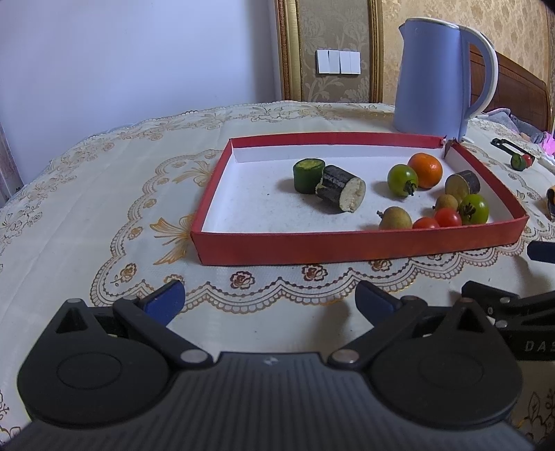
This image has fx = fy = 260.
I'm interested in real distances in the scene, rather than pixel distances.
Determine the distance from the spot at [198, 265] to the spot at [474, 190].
28.6cm

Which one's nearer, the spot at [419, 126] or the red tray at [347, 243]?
the red tray at [347, 243]

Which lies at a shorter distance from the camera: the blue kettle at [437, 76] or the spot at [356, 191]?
the spot at [356, 191]

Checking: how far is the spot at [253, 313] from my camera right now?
16.1cm

